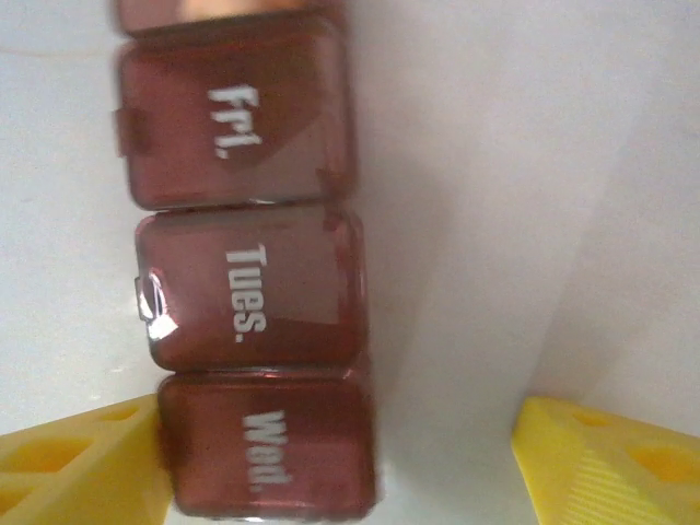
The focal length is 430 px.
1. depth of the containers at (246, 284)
About 72 mm.
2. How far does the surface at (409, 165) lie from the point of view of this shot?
Close to 87 mm.
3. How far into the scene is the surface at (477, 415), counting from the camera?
About 92 mm.
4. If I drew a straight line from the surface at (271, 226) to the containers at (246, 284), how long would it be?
It comes to 11 mm.
